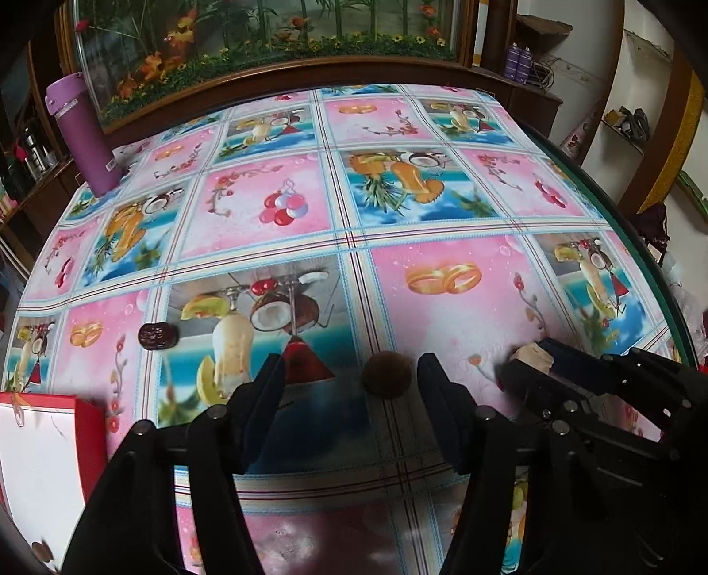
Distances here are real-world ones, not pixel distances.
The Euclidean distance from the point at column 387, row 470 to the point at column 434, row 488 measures 1.0 inches.
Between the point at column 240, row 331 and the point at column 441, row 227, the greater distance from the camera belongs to the point at column 441, row 227.
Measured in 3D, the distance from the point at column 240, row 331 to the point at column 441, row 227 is 6.2 inches.
